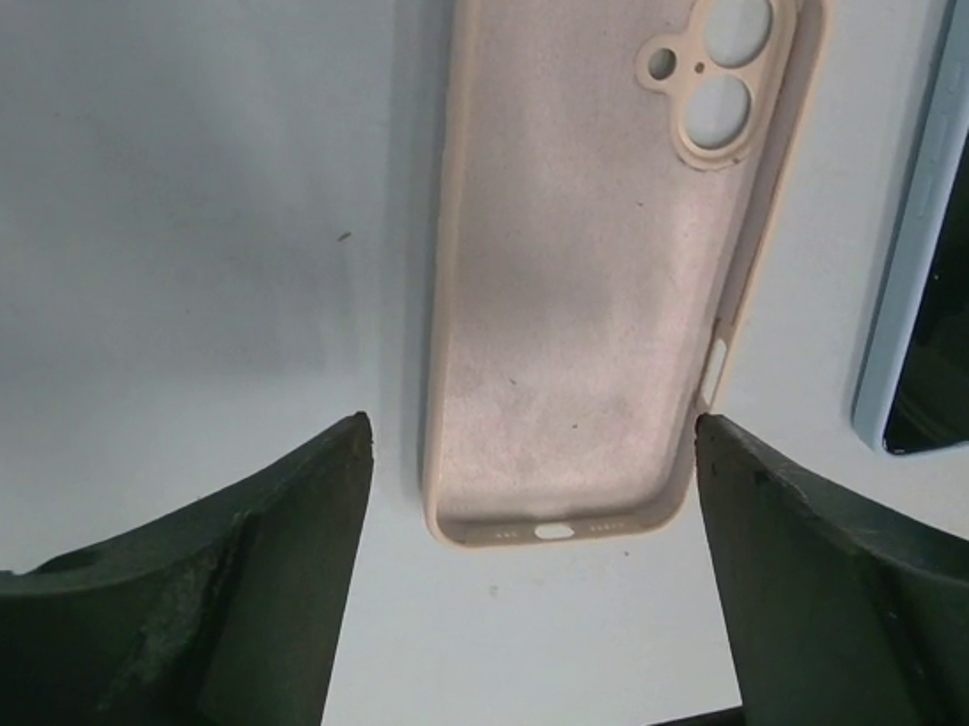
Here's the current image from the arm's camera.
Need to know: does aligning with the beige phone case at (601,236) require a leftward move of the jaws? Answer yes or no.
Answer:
No.
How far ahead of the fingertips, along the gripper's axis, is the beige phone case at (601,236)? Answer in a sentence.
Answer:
In the pointing direction, the distance still to close between the jaws and the beige phone case at (601,236) is 0.043 m.
